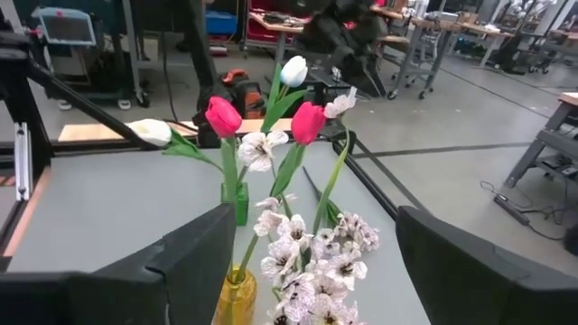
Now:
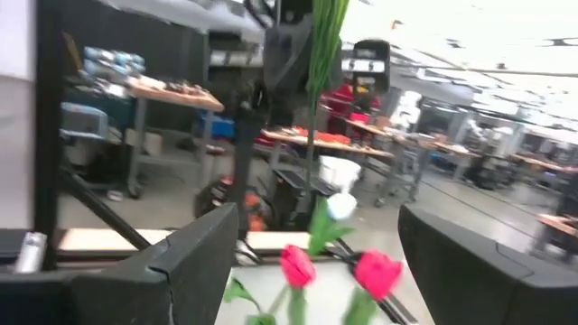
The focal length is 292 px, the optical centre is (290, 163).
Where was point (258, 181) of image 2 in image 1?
[265, 79]
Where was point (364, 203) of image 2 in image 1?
[374, 95]
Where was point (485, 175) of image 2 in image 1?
[517, 58]
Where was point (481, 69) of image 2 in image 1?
out of view
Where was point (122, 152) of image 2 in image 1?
[119, 59]
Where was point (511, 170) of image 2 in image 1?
[549, 49]
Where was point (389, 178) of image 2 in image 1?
[404, 67]
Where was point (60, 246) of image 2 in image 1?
[57, 139]
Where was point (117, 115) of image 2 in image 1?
[103, 16]
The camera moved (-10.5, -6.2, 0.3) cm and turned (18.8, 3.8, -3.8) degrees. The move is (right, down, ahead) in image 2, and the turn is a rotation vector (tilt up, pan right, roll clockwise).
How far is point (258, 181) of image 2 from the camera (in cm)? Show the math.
Match in image 1: (265, 79)
Lens distortion: small
With the camera's turn undone = (265, 79) rotated by (-18.8, -3.8, 3.8) degrees = (249, 175)
Disparity in x = 249 - 258 = -9 px, too small to triangulate
Depth ≈ 345.0 cm
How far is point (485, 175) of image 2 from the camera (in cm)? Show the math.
Match in image 1: (517, 58)
Lens distortion: small
With the camera's turn undone = (517, 58) rotated by (-18.8, -3.8, 3.8) degrees = (480, 173)
Disparity in x = 480 - 485 = -5 px, too small to triangulate
Depth ≈ 548.4 cm
